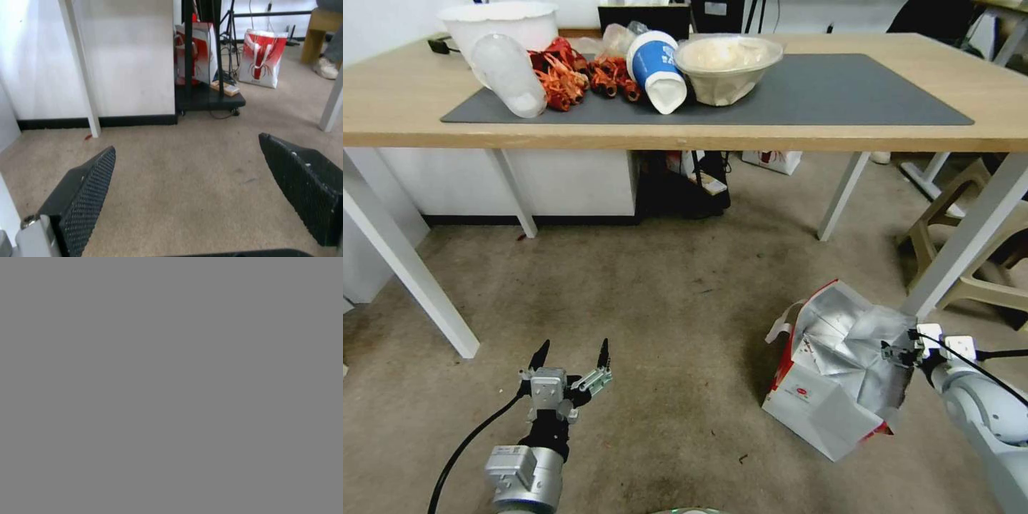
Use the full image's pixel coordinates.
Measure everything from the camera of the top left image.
camera to the white table leg near (81, 67) distance pls
I need it in m. Roughly is fine. Answer: 0.77 meters
How far away does the carpet near (185, 171) sit from the point where this was shot, in m? Roughly is fine. Answer: 0.71 meters
Tell me the distance between the camera and the point at (8, 207). I need it in m. Roughly is fine. Answer: 0.43 meters
How much farther from the viewer is the point at (330, 91) than the point at (186, 61), in m? Roughly is fine. Answer: 0.33 meters
Need depth of the point at (193, 217) from the camera. I need it in m. Roughly is fine. Answer: 0.56 meters
Nearer to camera: the point at (248, 74), or the point at (171, 228)? Answer: the point at (171, 228)
